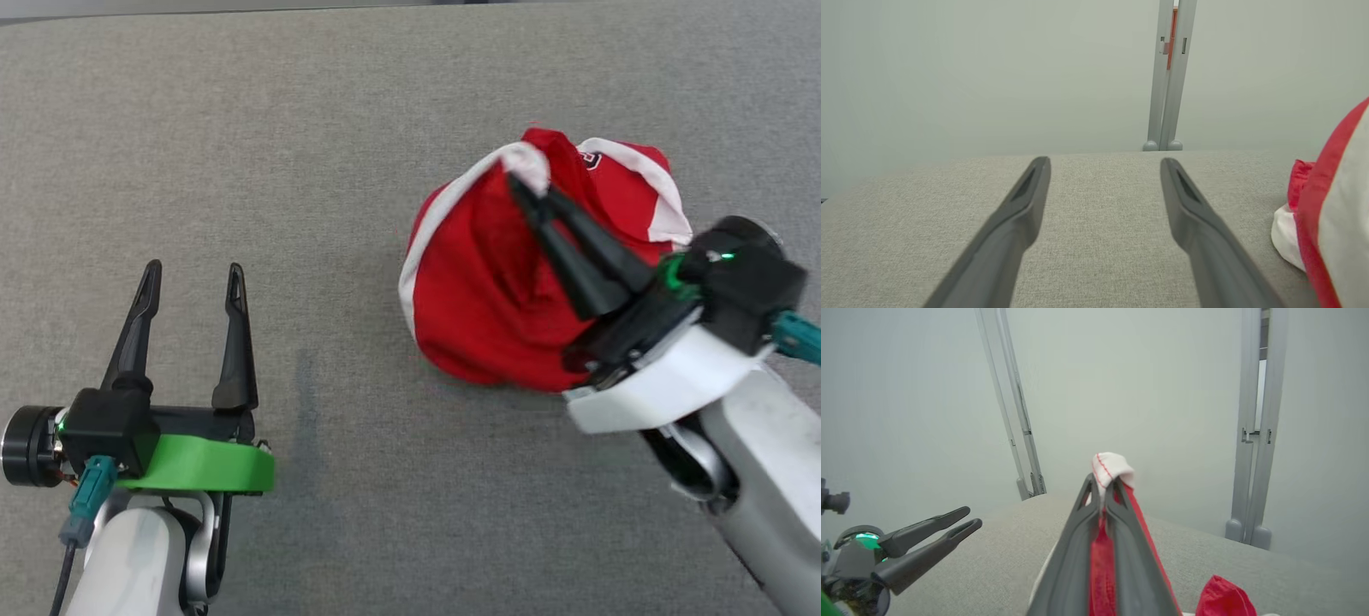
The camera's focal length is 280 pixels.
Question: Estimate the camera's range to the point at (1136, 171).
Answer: Approximately 14.3 inches

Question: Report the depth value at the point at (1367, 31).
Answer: Approximately 24.1 inches

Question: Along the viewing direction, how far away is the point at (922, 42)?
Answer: Approximately 23.0 inches

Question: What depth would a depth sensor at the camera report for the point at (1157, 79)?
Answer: Approximately 25.8 inches

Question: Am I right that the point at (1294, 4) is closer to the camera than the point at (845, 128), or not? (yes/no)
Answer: Yes

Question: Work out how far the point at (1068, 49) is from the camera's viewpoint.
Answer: Approximately 24.1 inches

